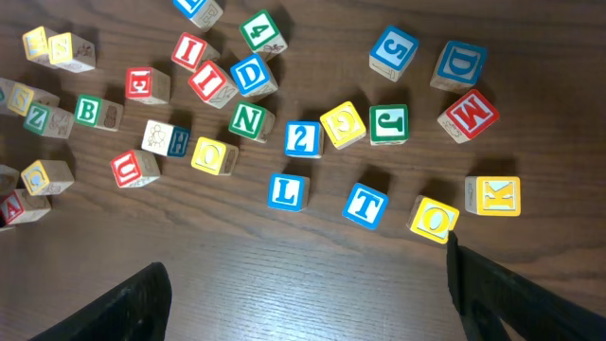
If the fingertips moved straight toward the blue-lettered cube near (366, 203) and could travel 0.3 m, would they fall short of it?
No.
When the blue-lettered cube near (366, 203) is moved to the yellow block near (342, 121), is the motion up or down in the image?
Up.
Hey, if someone wanted to slide the yellow block near (342, 121) so it lines up with the gripper, would they push it right or left in the photo?
Left.
